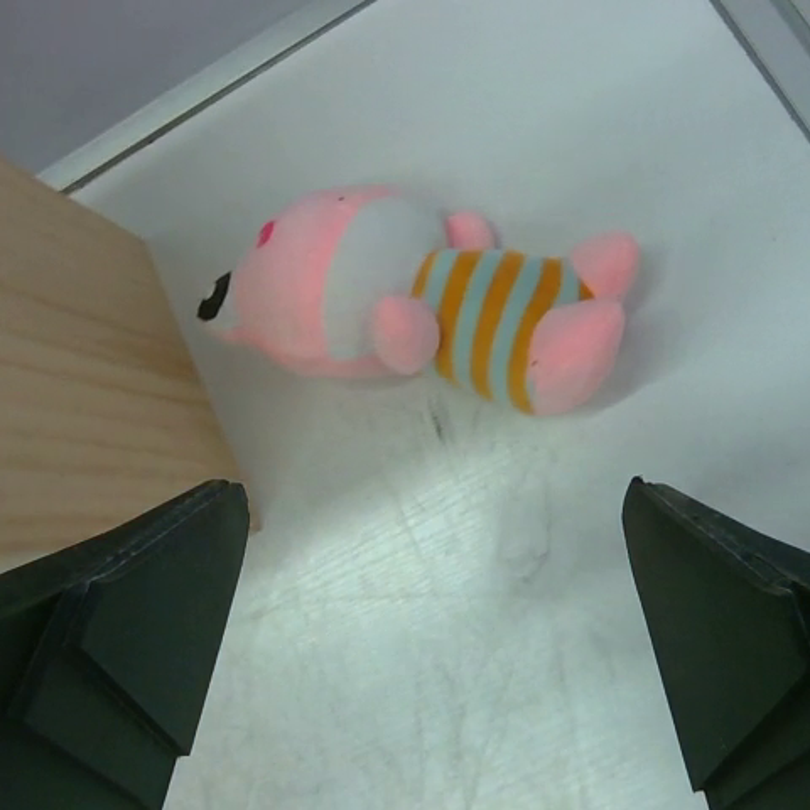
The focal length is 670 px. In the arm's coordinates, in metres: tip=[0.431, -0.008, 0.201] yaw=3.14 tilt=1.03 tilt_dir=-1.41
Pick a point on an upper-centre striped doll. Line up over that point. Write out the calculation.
Upper-centre striped doll: at (464, 313)
Spot straight below the gripper: (528, 492)
Error right in the image ≈ -0.017 m
Error up in the image ≈ 0.076 m
Image right, in the arm's axes = (cos(yaw), sin(yaw)) = (cos(3.14), sin(3.14)) = (-1.000, 0.002)
Image up, in the arm's axes = (-sin(yaw), cos(yaw)) = (-0.002, -1.000)
Move = error right * image right + error up * image up = -0.017 * (-1.000, 0.002) + 0.076 * (-0.002, -1.000) = (0.017, -0.076) m
Goal = tip + move = (0.431, -0.008) + (0.017, -0.076) = (0.448, -0.084) m
Distance to move = sqrt(0.017^2 + (-0.076)^2) = 0.078 m
Lined up before moving (within 0.02 m)? 0.078 >= 0.02, so no
